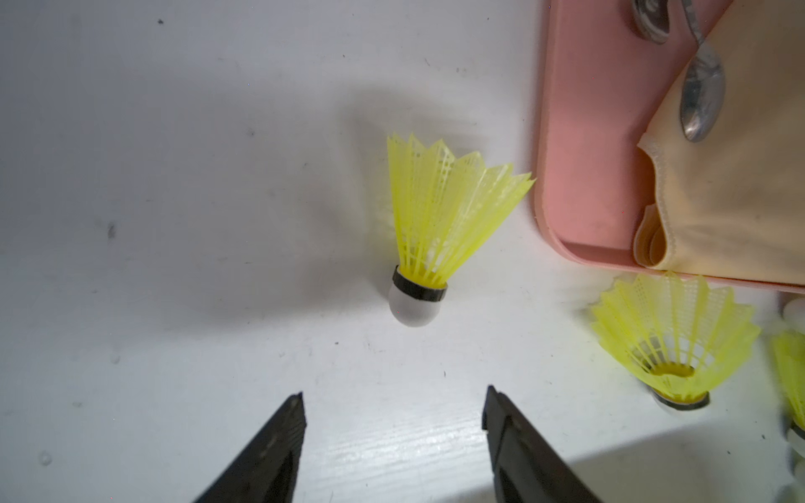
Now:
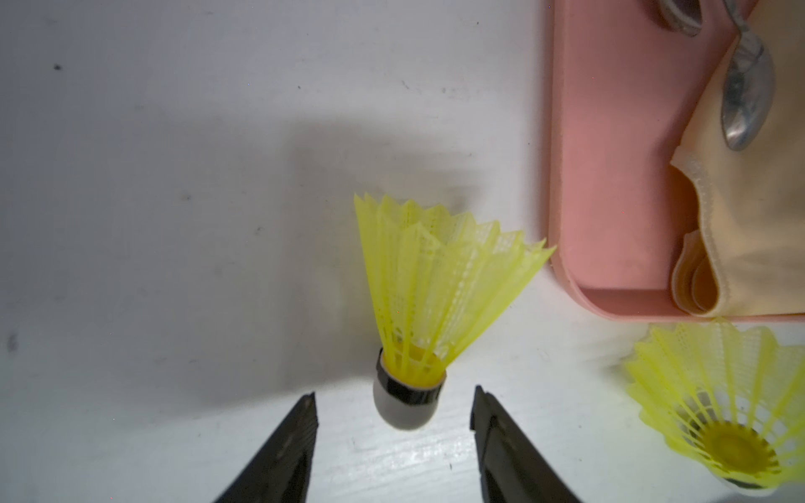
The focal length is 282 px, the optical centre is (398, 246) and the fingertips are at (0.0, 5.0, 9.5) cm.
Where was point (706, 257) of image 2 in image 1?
[659, 221]
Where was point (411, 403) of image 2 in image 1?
[421, 299]
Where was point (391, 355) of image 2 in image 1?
[407, 260]
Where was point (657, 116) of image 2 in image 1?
[629, 108]
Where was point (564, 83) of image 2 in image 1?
[554, 73]
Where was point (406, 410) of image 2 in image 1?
[416, 306]
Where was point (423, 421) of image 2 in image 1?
[428, 317]
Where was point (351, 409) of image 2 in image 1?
[369, 318]
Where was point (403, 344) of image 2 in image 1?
[418, 249]
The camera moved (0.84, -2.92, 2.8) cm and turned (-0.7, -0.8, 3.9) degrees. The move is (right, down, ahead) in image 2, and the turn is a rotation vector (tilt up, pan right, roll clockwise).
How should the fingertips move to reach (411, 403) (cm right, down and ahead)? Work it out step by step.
Match in image 1: (421, 299)
Lens distortion: small
Corrected for the turn = (421, 299) rotated by (0.7, 0.8, -3.9) degrees = (428, 294)
Disparity in y = 294 − 403 = -109 px
Pixels from centre = 294 − 246 = 48 px
Depth = (focal length × move down − pixels from centre × move ahead) / disparity = (282 × (-2.92) − 48 × 2.8) / (-109) = (-823.44 − 134.4) / (-109) = -957.84 / (-109) = 8.8 cm
Right of the camera ≈ 0.4 cm
Down from the camera ≈ 4.6 cm
From the fingertips = (right, down, depth) − fingertips = (0.4, 4.6, 8.8) − (0.0, 5.0, 9.5) = (0.4, -0.4, -0.7) cm
Between the fingers? yes
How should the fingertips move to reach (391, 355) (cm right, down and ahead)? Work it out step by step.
Match in image 1: (407, 260)
Lens distortion: small
Corrected for the turn = (407, 260) rotated by (0.7, 0.8, -3.9) degrees = (412, 256)
Disparity in y = 256 − 355 = -99 px
Pixels from centre = 256 − 246 = 10 px
Depth = (focal length × move down − pixels from centre × move ahead) / disparity = (282 × (-2.92) − 10 × 2.8) / (-99) = (-823.44 − 28) / (-99) = -851.44 / (-99) = 8.6 cm
Right of the camera ≈ -0.2 cm
Down from the camera ≈ 3.1 cm
From the fingertips = (right, down, depth) − fingertips = (-0.2, 3.1, 8.6) − (0.0, 5.0, 9.5) = (-0.2, -1.9, -0.9) cm
Between the fingers? no
